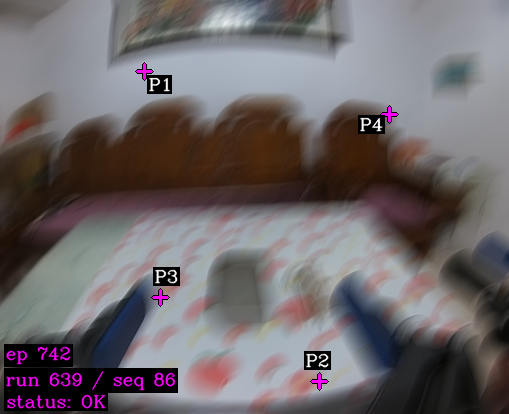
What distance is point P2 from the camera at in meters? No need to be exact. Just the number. 0.3
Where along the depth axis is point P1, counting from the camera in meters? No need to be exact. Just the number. 1.4
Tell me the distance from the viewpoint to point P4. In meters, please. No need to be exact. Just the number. 1.6
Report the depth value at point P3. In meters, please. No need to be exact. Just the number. 0.5
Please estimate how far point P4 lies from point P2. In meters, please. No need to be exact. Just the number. 2.0
